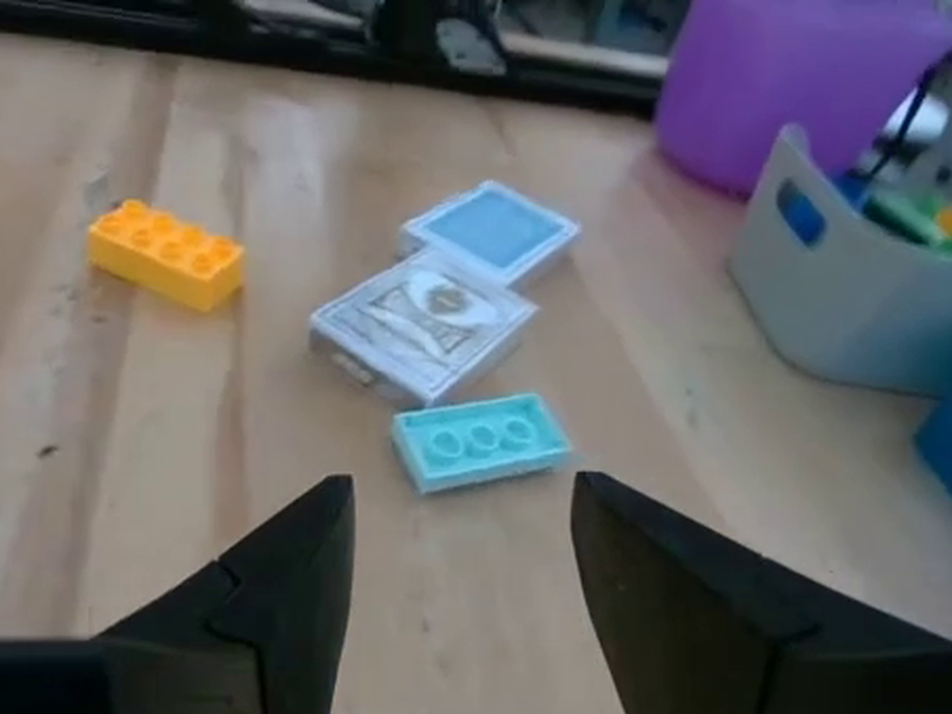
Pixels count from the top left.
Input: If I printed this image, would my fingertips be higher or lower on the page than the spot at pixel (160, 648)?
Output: Higher
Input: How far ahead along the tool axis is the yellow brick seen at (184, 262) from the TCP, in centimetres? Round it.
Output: 20 centimetres
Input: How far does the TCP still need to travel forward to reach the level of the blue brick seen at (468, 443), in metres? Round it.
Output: 0.14 metres
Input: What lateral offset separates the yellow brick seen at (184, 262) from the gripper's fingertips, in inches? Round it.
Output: Left 4 inches
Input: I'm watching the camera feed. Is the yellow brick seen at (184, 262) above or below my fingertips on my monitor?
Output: Above
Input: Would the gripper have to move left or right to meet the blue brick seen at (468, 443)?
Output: Right
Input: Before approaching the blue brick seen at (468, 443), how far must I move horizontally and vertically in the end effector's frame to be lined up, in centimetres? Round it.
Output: Right 2 centimetres; down 6 centimetres
